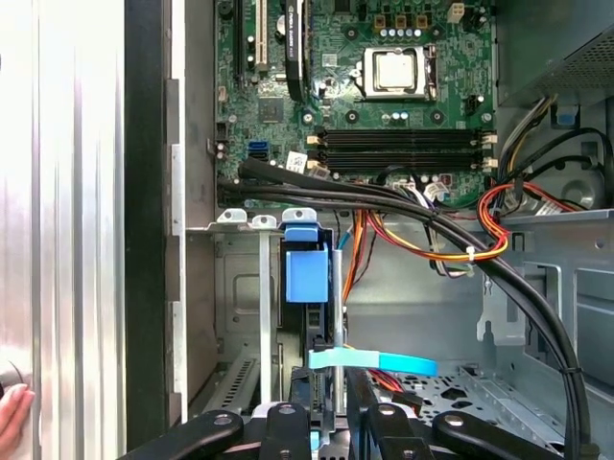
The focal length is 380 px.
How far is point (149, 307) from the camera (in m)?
0.17
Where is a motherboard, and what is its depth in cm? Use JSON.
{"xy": [340, 90], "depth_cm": 33.3}
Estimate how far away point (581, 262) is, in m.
0.23
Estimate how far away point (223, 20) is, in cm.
33.6
